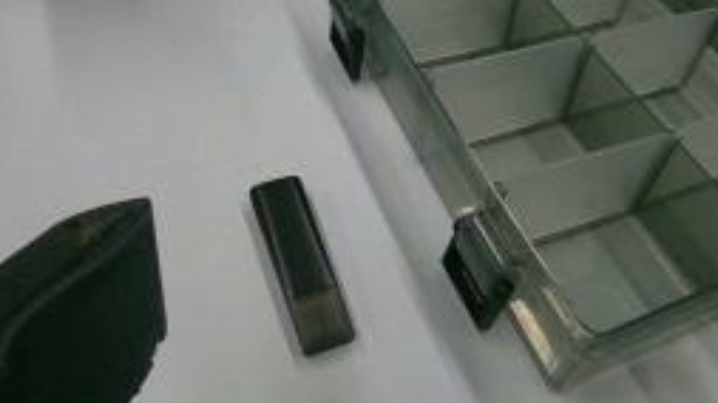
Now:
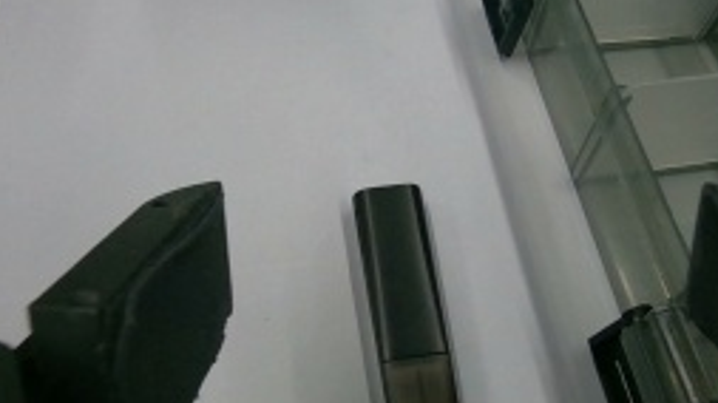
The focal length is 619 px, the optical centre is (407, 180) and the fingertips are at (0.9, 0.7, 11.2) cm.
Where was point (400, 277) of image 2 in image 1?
[293, 240]
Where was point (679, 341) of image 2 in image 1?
[487, 228]
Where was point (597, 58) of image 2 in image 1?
[412, 65]
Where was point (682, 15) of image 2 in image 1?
[480, 31]
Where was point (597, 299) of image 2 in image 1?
[446, 236]
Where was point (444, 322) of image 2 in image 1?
[331, 266]
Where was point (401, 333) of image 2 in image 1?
[299, 277]
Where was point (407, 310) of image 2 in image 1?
[301, 262]
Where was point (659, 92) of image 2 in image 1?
[453, 75]
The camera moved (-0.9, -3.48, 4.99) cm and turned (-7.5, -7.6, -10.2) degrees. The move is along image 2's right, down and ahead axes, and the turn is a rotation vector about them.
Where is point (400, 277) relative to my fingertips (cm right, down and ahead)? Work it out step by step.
Same point in image 1: (293, 240)
Lens distortion: small
Without the rotation = (293, 240) rotated by (7.5, 7.6, 10.2) degrees = (375, 145)
Disparity in y = 145 − 277 = -132 px
Pixels from centre = 145 − 180 = -35 px
Depth = (focal length × move down − pixels from centre × move ahead) ÷ disparity = (619 × (-3.48) − (-35) × 4.99) ÷ (-132) = (-2154.12 − (-174.65)) ÷ (-132) = -1979.47 ÷ (-132) = 15.0 cm
Right of the camera = (x − centre x) × depth ÷ focal length = (400 − 407) × 15.0 ÷ 619 = -0.2 cm
Down from the camera = (y − centre y) × depth ÷ focal length = (277 − 180) × 15.0 ÷ 619 = 2.4 cm
Offset = (right, down, depth) − fingertips = (-0.2, 2.4, 15.0) − (0.9, 0.7, 11.2) = (-1.1, 1.7, 3.8) cm
If I closed now, would that point be between the fingertips? no
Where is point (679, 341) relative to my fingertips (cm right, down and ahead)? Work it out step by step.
Same point in image 1: (487, 228)
Lens distortion: small
Without the rotation = (487, 228) rotated by (7.5, 7.6, 10.2) degrees = (569, 168)
Disparity in y = 168 − 341 = -173 px
Pixels from centre = 168 − 180 = -12 px
Depth = (focal length × move down − pixels from centre × move ahead) ÷ disparity = (619 × (-3.48) − (-12) × 4.99) ÷ (-173) = (-2154.12 − (-59.88)) ÷ (-173) = -2094.24 ÷ (-173) = 12.1 cm
Right of the camera = (x − centre x) × depth ÷ focal length = (679 − 407) × 12.1 ÷ 619 = 5.3 cm
Down from the camera = (y − centre y) × depth ÷ focal length = (341 − 180) × 12.1 ÷ 619 = 3.1 cm
Offset = (right, down, depth) − fingertips = (5.3, 3.1, 12.1) − (0.9, 0.7, 11.2) = (4.4, 2.4, 0.9) cm
If I closed now, would that point be between the fingertips? no
